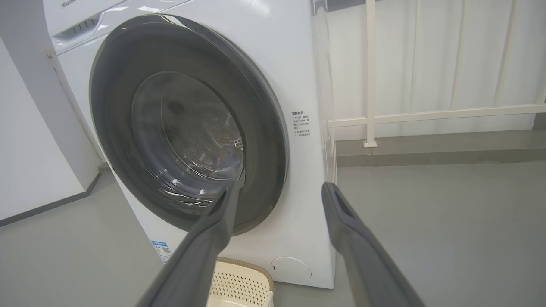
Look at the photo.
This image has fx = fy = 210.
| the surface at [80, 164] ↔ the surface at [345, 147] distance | 191.7 centimeters |
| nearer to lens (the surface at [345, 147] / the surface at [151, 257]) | the surface at [151, 257] |
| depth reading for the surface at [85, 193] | 149.0 centimeters |
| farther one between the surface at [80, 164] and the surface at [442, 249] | the surface at [80, 164] |
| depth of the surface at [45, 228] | 115.5 centimeters |
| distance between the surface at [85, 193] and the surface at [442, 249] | 208.0 centimeters |
